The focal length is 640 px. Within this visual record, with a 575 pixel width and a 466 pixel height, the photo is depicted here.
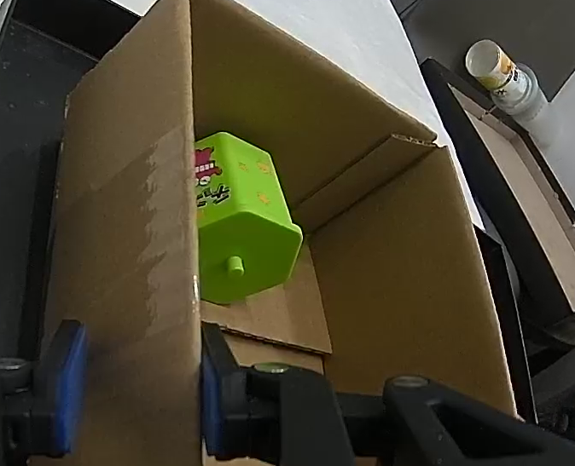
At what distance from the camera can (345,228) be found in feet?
1.065

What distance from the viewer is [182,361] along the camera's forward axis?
0.134 meters

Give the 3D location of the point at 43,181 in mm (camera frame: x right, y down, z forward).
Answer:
(-102, -22, 254)

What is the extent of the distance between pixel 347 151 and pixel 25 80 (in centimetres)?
15.4

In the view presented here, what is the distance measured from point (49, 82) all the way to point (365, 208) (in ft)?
0.546

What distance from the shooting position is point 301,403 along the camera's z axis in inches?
3.79

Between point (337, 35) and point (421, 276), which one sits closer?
point (421, 276)

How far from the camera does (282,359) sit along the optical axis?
0.286 meters

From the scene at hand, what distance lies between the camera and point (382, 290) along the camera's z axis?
0.975 ft

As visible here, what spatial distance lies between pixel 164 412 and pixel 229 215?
0.373 ft

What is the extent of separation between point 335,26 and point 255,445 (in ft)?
1.748

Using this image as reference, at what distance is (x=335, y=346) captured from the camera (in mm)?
306

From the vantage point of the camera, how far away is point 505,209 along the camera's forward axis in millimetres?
681

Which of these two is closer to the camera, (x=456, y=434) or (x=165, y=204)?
(x=456, y=434)

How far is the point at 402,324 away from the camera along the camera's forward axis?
0.928 ft

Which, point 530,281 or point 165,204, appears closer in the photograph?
point 165,204

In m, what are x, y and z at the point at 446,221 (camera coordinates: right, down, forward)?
(0.072, -0.004, 0.285)

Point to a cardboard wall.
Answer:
(135, 266)
